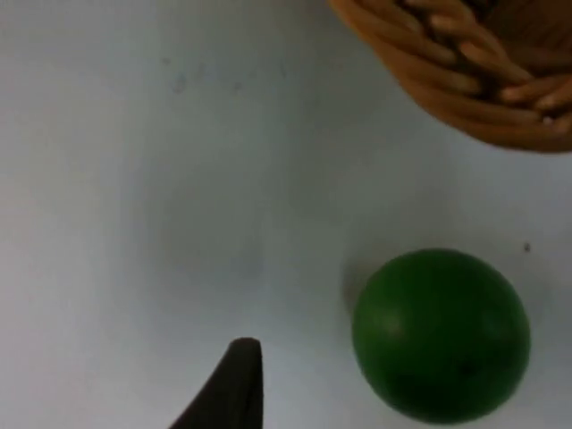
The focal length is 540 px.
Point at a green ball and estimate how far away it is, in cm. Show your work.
Pixel: (440, 335)
Endpoints: (352, 336), (530, 336)
Apparent span = 530 - 352 = 178 px
True span ≈ 4.3 cm
Distance = focal length * true span / apparent span = 540 * 4.3 / 178 = 13.0 cm
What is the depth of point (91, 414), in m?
0.16
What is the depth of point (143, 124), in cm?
15.5
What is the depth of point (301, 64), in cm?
15.6
